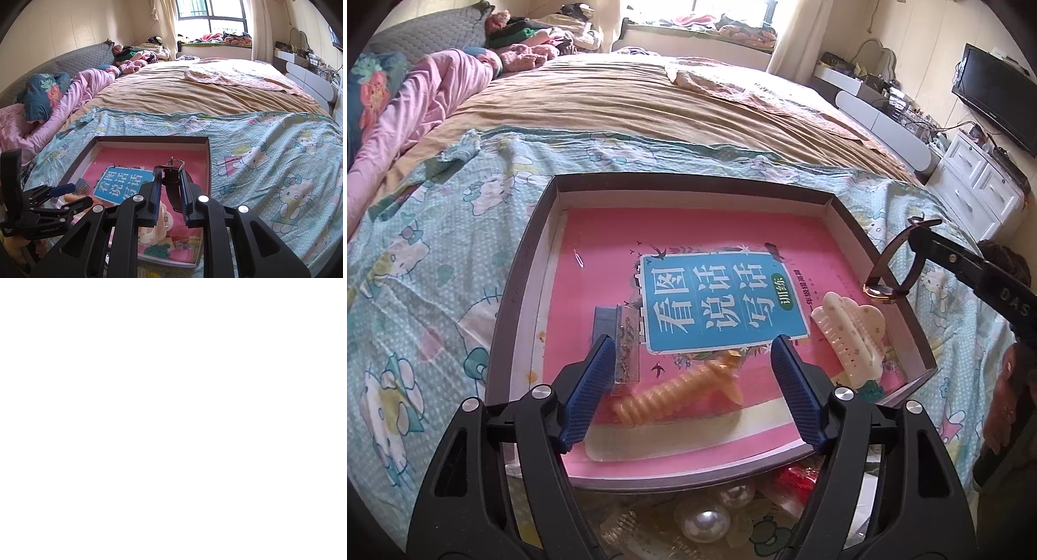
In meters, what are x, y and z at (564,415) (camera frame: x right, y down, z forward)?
(-0.038, 0.042, 0.065)

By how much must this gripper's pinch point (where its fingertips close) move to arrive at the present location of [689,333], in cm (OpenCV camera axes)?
(-0.1, 0.4, 4.0)

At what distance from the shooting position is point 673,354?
161 millimetres

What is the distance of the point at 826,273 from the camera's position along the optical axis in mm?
235

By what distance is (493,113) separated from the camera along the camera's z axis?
15.39 inches

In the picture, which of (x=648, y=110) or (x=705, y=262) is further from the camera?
(x=648, y=110)

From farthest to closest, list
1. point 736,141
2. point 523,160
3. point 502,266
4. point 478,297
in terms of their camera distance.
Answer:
point 736,141 > point 523,160 > point 502,266 > point 478,297

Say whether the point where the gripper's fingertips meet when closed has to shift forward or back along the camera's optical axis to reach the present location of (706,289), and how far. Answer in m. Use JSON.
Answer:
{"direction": "forward", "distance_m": 0.065}

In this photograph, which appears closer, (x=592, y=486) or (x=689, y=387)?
(x=592, y=486)

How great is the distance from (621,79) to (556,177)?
679 millimetres

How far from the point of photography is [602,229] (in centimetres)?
21.8

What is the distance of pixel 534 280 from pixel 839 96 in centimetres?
253.1

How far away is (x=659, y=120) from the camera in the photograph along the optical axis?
417 millimetres

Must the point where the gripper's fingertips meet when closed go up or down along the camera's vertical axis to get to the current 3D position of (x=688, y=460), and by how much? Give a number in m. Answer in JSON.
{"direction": "down", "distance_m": 0.067}

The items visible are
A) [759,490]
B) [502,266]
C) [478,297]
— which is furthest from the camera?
[502,266]

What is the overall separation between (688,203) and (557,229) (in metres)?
0.126

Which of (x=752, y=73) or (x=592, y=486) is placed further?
(x=752, y=73)

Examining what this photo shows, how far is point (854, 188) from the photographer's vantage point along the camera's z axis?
37.2 cm

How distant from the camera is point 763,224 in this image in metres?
0.263

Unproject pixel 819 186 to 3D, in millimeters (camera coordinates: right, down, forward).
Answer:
(189, -131, 345)

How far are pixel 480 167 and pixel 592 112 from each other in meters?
0.246

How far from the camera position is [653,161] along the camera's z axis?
0.312m

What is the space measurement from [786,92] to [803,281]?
3.593 feet

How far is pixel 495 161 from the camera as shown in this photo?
27.8cm

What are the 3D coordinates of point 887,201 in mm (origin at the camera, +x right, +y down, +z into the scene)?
(338, -128, 357)

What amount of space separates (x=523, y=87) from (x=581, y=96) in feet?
1.000

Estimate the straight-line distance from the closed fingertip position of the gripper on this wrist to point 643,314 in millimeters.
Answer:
55
